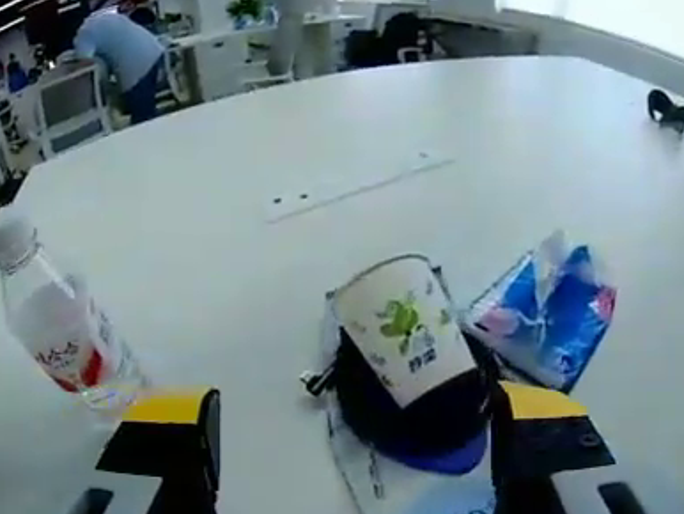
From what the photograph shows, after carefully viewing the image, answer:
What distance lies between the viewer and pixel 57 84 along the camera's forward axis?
1547 millimetres

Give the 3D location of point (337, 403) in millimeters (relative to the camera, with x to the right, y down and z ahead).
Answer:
(-3, 96, 233)

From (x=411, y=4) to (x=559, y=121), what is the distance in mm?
2719

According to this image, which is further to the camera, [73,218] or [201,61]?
[201,61]

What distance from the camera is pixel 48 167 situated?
65.4cm

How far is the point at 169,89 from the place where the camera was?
8.311ft

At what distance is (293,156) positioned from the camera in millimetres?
553

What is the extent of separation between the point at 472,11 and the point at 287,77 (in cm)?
167.1

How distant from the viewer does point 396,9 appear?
242.9cm

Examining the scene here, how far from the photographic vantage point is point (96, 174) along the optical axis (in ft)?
1.90

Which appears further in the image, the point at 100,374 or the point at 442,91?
the point at 442,91

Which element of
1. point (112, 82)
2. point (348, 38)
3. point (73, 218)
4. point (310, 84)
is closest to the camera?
point (73, 218)

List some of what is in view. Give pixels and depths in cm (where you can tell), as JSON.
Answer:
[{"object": "clear plastic bottle", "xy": [59, 319]}, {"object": "paper cup", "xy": [403, 325], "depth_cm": 20.7}, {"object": "white bench", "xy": [272, 133], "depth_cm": 63.7}, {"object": "thin white strip", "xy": [357, 186], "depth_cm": 47.1}, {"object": "blue-and-white pouch", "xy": [546, 311]}, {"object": "dark cap", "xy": [422, 417], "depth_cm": 21.3}]

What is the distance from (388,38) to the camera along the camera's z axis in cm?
229.6

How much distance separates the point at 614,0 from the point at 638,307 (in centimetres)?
237.3

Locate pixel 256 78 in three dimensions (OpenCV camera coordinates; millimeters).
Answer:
(-635, -1296, 2476)

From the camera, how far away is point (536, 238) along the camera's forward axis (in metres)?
0.37

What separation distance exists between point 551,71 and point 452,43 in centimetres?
154.6
